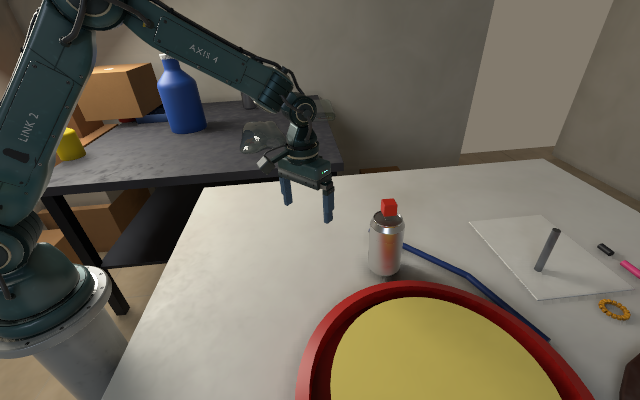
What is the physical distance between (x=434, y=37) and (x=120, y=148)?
82.27 inches

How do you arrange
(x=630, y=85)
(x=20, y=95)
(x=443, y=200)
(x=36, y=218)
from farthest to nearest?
(x=630, y=85), (x=443, y=200), (x=36, y=218), (x=20, y=95)

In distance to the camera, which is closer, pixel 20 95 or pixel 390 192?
pixel 20 95

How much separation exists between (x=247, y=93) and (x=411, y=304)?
1.579 ft

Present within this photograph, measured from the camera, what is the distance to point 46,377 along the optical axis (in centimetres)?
131.5

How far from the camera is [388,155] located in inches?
99.42

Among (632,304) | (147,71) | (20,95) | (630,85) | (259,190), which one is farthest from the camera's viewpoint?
(630,85)

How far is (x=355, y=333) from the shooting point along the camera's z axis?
1.707 feet

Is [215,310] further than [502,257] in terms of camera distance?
No

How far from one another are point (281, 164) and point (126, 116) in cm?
156.6

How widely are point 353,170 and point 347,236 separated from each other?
5.877 feet

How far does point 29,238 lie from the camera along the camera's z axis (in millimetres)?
428

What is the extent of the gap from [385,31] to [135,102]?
1.652 m

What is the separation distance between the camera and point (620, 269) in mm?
682

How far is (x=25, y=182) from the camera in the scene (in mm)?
389

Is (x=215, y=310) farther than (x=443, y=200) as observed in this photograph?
No

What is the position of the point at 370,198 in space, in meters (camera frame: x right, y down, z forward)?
(0.170, -0.005, 0.991)

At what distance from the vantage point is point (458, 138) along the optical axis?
98.51 inches

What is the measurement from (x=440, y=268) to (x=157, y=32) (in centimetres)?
71.2

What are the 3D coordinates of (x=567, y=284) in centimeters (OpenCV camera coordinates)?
(54.4, 18.6, 64.8)

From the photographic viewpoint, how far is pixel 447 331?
1.691 ft

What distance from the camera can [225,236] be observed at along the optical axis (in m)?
0.855

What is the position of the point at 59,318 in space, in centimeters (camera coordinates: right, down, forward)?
(-41.1, 18.7, 46.5)
